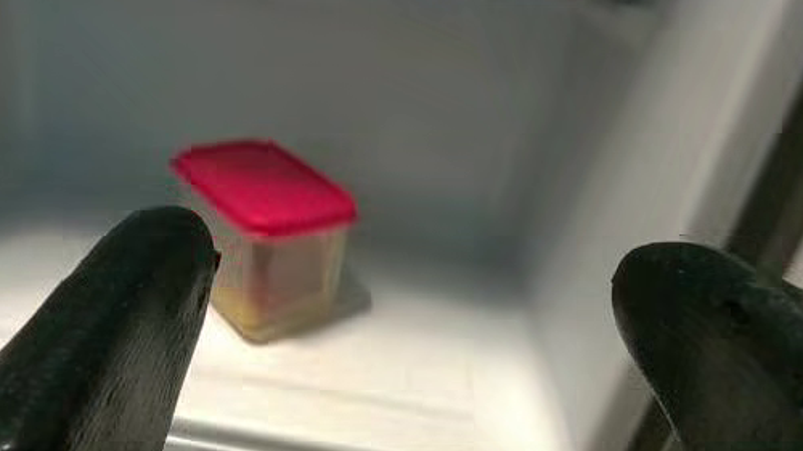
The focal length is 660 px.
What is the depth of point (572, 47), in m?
0.352
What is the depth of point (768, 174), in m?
0.194
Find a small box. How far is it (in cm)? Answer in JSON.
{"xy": [265, 236], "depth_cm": 27.4}
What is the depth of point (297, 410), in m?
0.275
